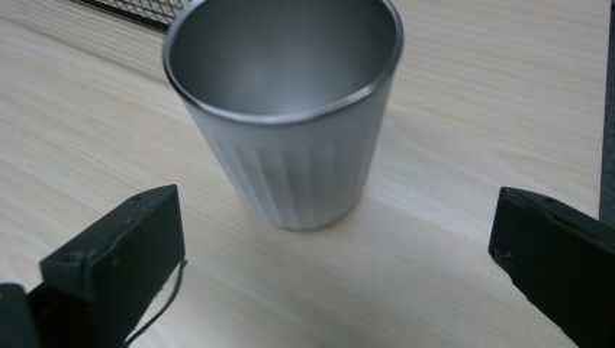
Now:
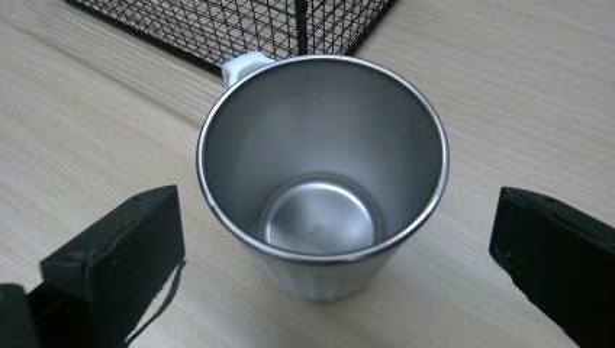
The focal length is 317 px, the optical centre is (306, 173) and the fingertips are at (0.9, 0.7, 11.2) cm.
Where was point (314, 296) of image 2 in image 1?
[296, 225]
